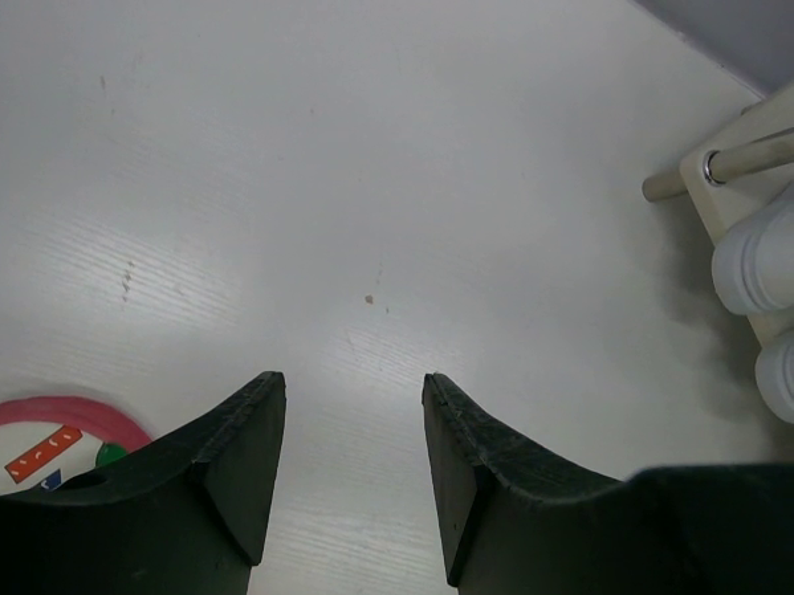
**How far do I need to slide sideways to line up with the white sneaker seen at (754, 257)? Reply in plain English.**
Maybe 29.6 centimeters right.

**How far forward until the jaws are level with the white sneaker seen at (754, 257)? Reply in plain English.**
20.2 centimeters in the pointing direction.

